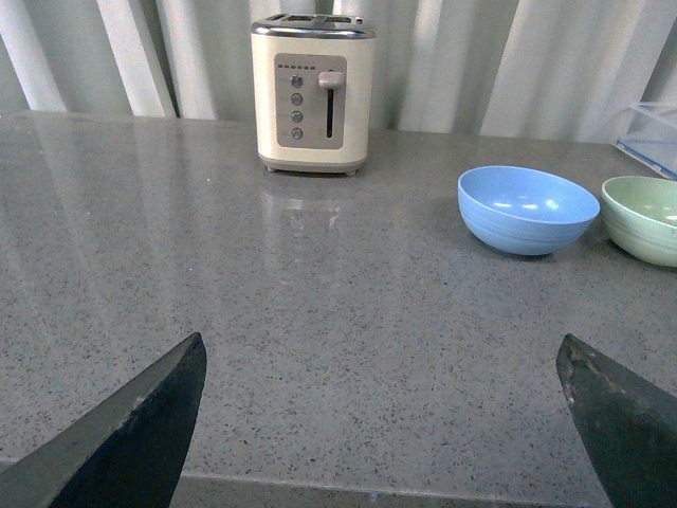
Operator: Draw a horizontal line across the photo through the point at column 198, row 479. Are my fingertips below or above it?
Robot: above
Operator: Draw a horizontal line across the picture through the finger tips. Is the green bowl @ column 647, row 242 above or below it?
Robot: above
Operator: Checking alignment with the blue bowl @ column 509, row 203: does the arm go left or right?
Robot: right
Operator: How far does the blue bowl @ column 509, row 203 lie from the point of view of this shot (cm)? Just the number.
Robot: 47.9
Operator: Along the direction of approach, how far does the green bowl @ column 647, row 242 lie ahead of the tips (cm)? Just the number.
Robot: 26.9
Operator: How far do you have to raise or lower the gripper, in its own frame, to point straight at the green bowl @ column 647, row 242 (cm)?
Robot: down 11.2
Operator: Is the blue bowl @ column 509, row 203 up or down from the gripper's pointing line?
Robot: down
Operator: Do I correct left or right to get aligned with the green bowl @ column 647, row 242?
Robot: right
